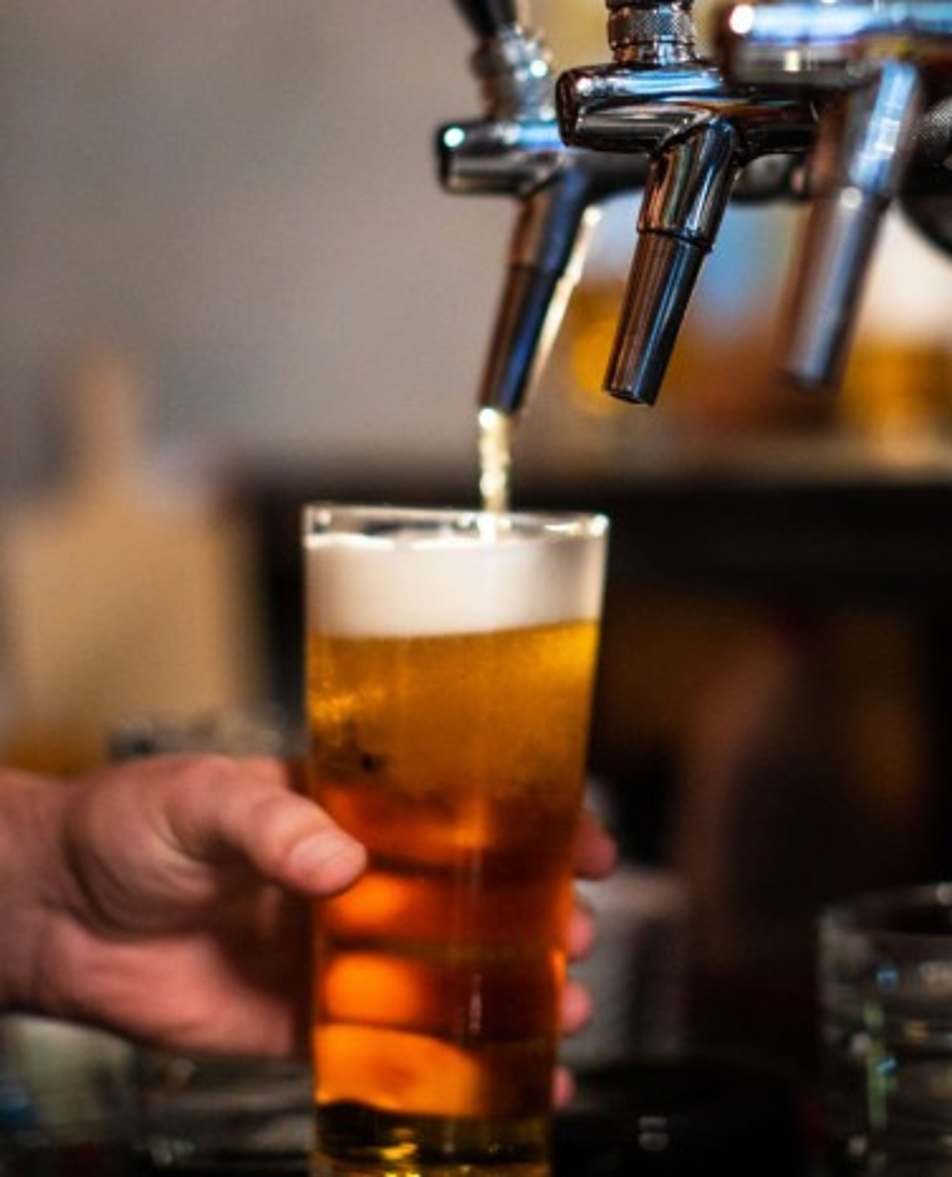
| the white foam span (centimetres) | 8.0 |
| viewer distance to the tap nozzle at (847, 218) (centimetres) | 84.7 |
| the glass rim at (455, 519) long side (centimetres) | 8.5 |
| the tap nozzle at (847, 218) size along longest axis (centimetres) | 7.9 |
